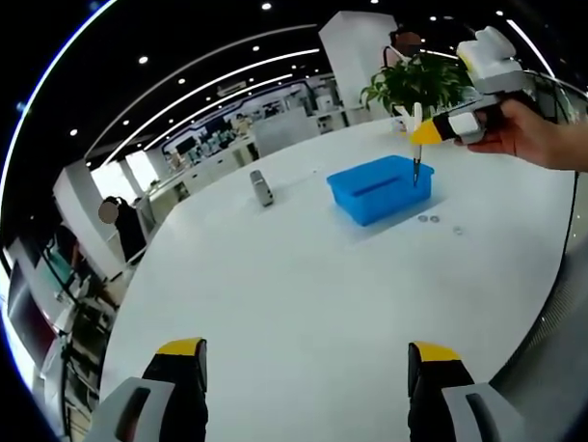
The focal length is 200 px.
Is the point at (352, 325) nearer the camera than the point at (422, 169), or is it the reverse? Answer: point at (352, 325)
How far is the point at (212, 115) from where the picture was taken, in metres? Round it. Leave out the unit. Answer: 4.67
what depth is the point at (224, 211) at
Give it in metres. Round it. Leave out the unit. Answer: 0.59
